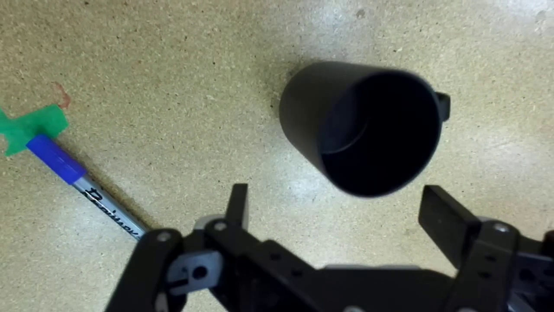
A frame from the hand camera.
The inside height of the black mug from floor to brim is 8.6 cm.
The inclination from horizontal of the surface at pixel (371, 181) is 85 deg.
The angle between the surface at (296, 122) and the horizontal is 86 deg.
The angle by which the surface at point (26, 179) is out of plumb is 90 deg.
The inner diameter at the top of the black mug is 7.9 cm.
